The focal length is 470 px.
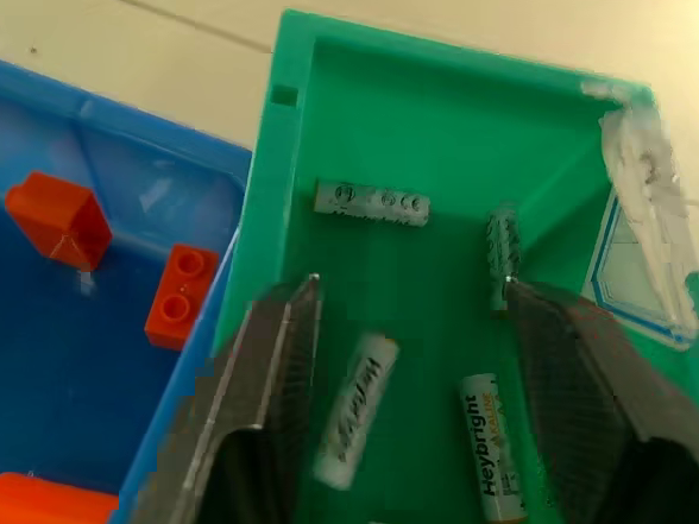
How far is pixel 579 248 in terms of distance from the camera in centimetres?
15.4

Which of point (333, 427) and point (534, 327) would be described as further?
point (333, 427)

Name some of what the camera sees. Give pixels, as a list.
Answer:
- small deep green plastic bin (444, 131)

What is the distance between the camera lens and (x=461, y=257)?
7.58 inches

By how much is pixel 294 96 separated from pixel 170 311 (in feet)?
0.266

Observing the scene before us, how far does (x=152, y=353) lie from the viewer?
0.162 metres

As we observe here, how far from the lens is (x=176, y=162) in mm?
135

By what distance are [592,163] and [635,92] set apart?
23 mm

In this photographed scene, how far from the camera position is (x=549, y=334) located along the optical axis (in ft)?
0.252

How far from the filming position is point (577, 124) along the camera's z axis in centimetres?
14.6

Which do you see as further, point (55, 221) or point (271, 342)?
point (55, 221)

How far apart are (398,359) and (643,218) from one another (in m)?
0.088

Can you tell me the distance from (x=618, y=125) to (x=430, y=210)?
76 millimetres

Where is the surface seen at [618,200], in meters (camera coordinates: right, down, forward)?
(0.077, -0.018, 0.135)

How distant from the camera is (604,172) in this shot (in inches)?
5.69

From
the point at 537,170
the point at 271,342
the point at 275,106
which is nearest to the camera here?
the point at 271,342

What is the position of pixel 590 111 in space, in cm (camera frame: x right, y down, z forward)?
(7.2, -4.6, 14.1)

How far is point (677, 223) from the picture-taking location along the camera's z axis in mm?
121
